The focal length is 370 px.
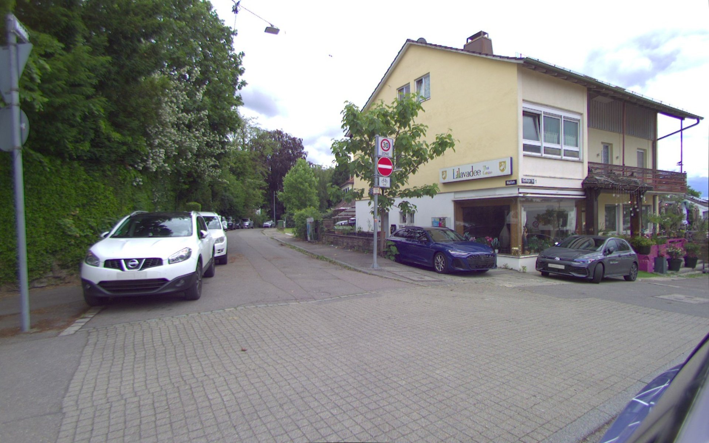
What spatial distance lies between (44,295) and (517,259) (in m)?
13.2

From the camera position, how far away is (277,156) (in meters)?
77.2

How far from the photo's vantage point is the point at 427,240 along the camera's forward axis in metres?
12.4

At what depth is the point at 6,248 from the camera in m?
6.84

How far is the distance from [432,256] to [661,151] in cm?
1871

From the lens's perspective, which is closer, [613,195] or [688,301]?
[688,301]

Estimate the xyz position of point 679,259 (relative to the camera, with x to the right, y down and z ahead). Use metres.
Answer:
(15.24, 1.87, 16.94)

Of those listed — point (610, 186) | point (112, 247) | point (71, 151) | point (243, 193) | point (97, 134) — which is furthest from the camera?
point (243, 193)

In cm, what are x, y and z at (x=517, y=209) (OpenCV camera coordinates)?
(604, -26, 1322)

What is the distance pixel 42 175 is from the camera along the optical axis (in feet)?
24.4

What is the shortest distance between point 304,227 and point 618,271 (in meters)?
15.6

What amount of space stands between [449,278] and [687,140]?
19.5 metres

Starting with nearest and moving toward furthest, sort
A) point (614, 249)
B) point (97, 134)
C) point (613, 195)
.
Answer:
1. point (97, 134)
2. point (614, 249)
3. point (613, 195)

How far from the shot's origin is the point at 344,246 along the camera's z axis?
56.3ft

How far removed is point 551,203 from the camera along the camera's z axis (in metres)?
14.2

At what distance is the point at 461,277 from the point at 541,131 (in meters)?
6.78

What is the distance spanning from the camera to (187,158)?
13.6m

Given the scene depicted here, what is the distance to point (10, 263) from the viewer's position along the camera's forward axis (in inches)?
274

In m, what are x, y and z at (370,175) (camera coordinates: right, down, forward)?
(0.72, -1.36, 12.38)

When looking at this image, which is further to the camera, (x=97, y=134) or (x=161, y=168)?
(x=161, y=168)

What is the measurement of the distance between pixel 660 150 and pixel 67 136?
27.6 metres

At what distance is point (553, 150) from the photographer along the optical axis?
554 inches
